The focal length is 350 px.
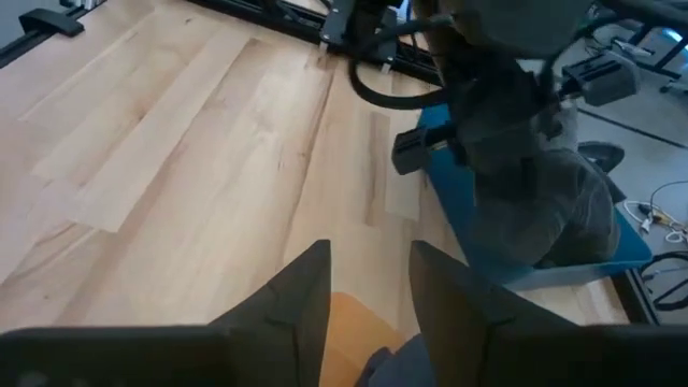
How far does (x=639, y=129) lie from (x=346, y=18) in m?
3.188

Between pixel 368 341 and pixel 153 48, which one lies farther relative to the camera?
pixel 153 48

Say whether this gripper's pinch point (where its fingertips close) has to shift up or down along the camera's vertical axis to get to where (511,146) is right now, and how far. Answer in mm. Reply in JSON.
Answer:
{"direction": "up", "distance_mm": 54}

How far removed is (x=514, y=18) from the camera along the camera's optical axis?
0.567ft

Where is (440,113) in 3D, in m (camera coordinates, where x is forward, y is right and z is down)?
(0.419, 0.117, -0.100)

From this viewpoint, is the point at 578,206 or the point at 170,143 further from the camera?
the point at 170,143

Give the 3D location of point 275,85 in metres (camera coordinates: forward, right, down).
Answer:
(0.465, -0.090, -0.149)

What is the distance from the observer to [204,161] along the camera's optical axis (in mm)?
355

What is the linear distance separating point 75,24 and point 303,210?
1.212ft

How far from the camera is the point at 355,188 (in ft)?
1.282

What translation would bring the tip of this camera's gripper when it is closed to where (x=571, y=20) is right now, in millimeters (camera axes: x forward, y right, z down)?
(62, 103, -106)

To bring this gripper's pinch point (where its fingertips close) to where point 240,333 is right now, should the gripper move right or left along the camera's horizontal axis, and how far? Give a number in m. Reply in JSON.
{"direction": "left", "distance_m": 0.021}

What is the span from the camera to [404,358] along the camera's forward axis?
0.209 metres

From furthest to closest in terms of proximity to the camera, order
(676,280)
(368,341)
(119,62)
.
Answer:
1. (676,280)
2. (119,62)
3. (368,341)

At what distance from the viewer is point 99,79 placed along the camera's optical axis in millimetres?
385

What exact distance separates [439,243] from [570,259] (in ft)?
0.396

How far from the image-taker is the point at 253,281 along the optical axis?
0.293 meters

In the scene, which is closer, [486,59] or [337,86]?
[486,59]

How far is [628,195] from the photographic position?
6.959 ft

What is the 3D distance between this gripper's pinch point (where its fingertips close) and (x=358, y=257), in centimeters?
23.1

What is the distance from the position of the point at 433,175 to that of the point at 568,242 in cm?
16.3

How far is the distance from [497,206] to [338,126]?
0.228 m

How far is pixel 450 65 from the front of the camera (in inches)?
9.53

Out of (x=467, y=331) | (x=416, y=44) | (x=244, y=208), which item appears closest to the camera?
(x=467, y=331)

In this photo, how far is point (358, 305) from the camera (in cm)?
30.5

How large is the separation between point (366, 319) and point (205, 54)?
0.397 metres

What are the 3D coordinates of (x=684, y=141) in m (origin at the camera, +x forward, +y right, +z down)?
(2.834, 2.795, -0.456)
